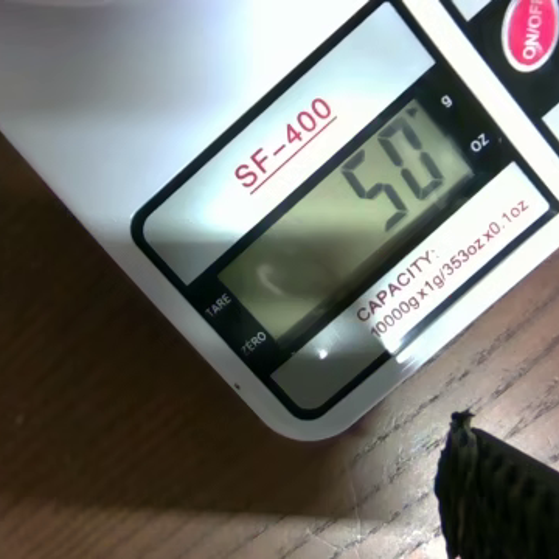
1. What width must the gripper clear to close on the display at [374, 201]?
19 mm
